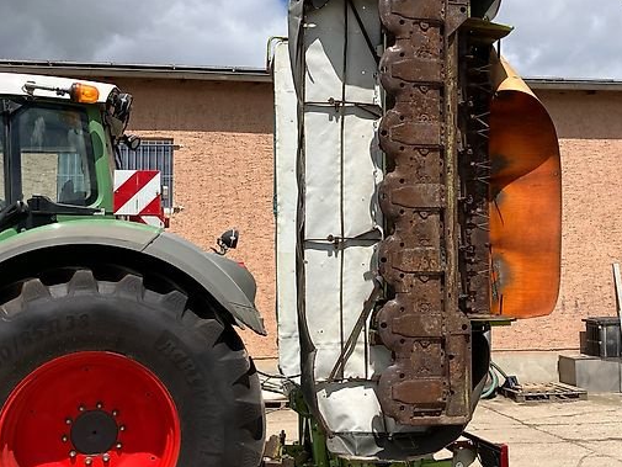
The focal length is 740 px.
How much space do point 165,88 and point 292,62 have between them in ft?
23.4

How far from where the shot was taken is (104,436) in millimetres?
3511

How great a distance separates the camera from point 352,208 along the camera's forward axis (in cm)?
386

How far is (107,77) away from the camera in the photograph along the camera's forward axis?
33.9ft

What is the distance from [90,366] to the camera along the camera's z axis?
349cm

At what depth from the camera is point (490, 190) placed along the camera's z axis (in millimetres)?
4216

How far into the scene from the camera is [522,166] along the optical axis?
4.22 metres

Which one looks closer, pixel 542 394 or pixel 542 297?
pixel 542 297

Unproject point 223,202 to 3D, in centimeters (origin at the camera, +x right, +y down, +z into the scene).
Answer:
(-123, -44, 1071)

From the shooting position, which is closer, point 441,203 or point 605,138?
point 441,203

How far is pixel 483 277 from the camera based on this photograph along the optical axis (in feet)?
13.4

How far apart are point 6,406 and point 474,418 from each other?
6.34m

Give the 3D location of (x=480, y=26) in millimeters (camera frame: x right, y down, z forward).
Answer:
(916, -1116, 3937)

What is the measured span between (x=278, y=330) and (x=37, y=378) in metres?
1.21

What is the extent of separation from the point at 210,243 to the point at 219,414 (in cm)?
736

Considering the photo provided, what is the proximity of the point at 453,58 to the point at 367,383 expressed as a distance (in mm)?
1725

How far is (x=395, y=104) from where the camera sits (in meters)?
3.74

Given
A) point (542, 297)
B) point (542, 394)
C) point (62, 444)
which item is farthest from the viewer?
point (542, 394)

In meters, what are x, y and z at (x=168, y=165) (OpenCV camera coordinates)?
(-2.01, -0.96, 10.69)

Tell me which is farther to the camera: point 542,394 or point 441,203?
point 542,394

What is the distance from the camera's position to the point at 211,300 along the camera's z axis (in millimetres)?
3731

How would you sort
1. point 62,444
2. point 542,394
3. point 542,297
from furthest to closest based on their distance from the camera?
point 542,394, point 542,297, point 62,444

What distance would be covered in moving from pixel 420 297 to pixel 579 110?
8774 millimetres
